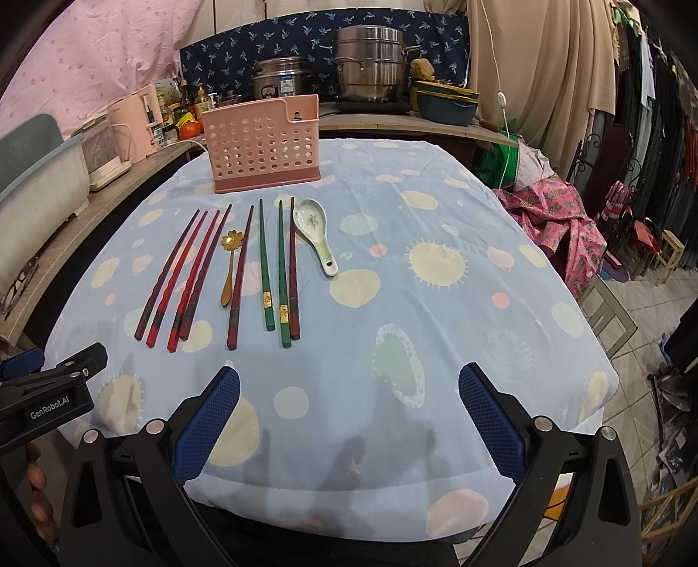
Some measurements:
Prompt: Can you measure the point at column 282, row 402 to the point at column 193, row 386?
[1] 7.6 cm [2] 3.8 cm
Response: [1] 7.6 cm

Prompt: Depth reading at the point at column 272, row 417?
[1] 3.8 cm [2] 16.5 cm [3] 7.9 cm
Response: [2] 16.5 cm

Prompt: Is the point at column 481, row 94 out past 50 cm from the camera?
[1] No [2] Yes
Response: [2] Yes

